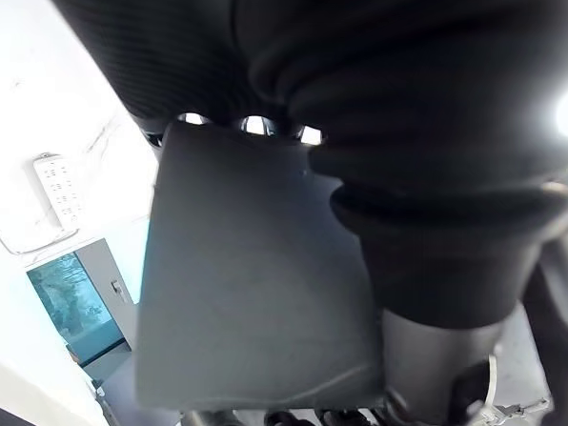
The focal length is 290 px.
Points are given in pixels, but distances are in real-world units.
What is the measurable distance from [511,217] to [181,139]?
0.259 ft

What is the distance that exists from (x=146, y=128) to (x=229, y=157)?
30 millimetres

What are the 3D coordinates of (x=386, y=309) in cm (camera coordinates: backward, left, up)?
(-6.7, -2.4, -2.3)

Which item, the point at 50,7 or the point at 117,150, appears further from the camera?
the point at 117,150

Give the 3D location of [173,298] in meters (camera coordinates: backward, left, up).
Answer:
(-0.074, 0.028, -0.022)

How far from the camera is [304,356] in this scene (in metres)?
0.076

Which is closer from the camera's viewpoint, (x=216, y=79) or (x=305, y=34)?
(x=305, y=34)

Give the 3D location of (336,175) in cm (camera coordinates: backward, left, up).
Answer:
(-6.0, -1.1, 0.8)

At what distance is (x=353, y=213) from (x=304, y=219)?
0.070ft

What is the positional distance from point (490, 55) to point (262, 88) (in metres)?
0.040

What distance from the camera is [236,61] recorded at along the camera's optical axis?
0.063 metres

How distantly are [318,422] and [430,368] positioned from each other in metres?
0.067

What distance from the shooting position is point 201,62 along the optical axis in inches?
2.54

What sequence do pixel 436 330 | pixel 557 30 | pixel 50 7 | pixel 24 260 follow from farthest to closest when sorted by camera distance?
pixel 24 260
pixel 50 7
pixel 436 330
pixel 557 30

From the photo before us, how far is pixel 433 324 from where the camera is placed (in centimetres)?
6.0

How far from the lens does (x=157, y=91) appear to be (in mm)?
75

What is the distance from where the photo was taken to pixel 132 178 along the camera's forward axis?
2.826 ft

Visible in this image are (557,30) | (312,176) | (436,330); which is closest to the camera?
(557,30)

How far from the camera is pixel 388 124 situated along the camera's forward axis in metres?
0.048

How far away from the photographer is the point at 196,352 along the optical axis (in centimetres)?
7.5

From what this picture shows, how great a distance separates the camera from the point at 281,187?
3.23 inches

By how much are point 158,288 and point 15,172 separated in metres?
0.819

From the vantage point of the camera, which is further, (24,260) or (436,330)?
(24,260)
